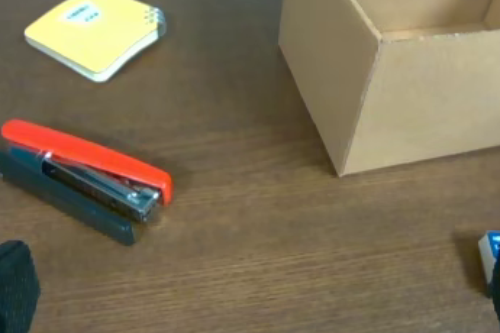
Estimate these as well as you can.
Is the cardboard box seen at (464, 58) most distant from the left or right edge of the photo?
Left
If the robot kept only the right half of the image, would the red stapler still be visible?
No
